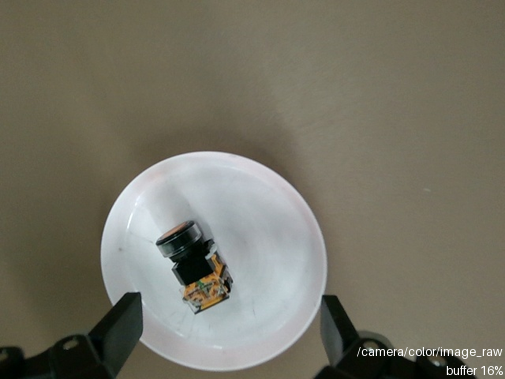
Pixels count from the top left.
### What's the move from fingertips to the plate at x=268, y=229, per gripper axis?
2.3 cm to the right; 1.9 cm up; 8.5 cm forward.

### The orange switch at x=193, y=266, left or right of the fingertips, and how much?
3.4 cm to the left.

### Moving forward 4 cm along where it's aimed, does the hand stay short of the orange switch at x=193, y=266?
Yes.

